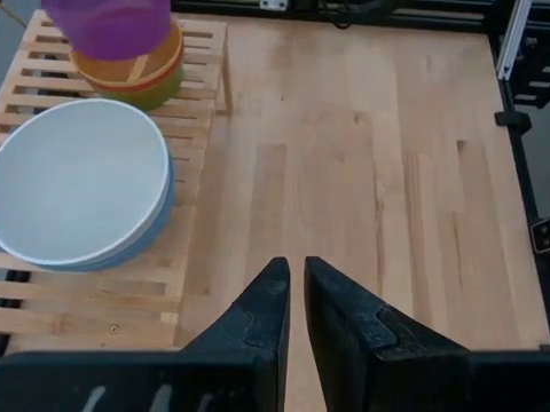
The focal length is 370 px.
### What is the distance between the camera and point x=150, y=81? Give it in mm. Tell me briefly.
It's about 384 mm away.

### does point x=448, y=210 sit further than 300 mm away from the lens
Write 1 for yes and 0 for no.
1

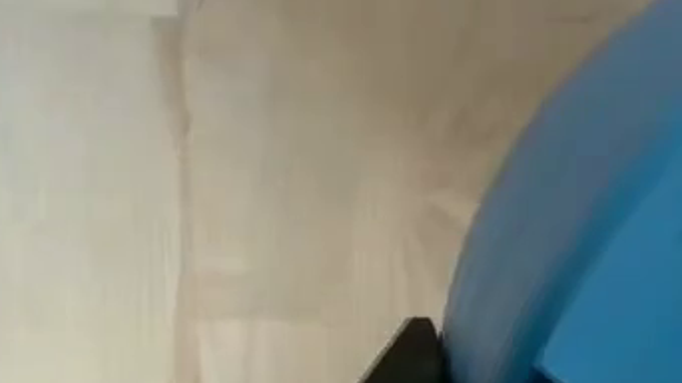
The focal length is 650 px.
### What is the distance between the camera and point x=312, y=4? Give it in mm. Tell me briefly.
It's about 165 mm away.

### does point x=124, y=180 sit further than 430 mm away from the lens
Write 1 for yes and 0 for no.
0

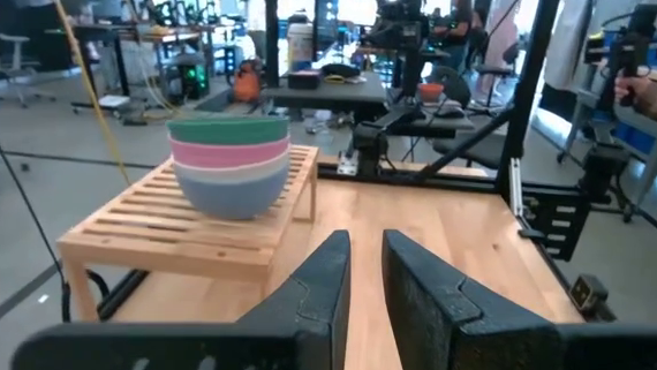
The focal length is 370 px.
### What is the distance between the camera and point x=527, y=311? Give it in mm. Tell me briefly.
It's about 62 mm away.

### does point x=129, y=122 sit further than 9100 mm away from the lens
Write 1 for yes and 0 for no.
0

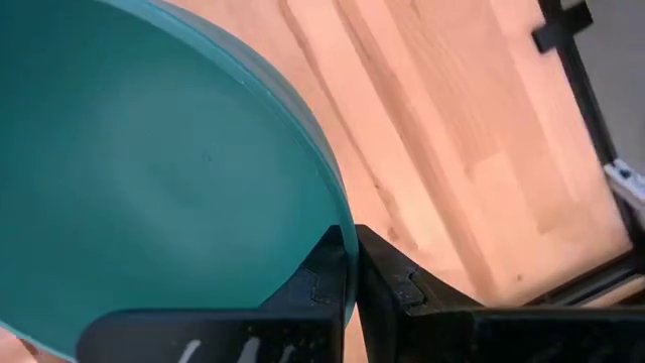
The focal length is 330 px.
### What is the distance between the camera and point x=85, y=82? Give it in mm. Tell me briefly.
It's about 117 mm away.

### does point x=308, y=269 sit further than 60 mm away from the lens
Write 1 for yes and 0 for no.
1

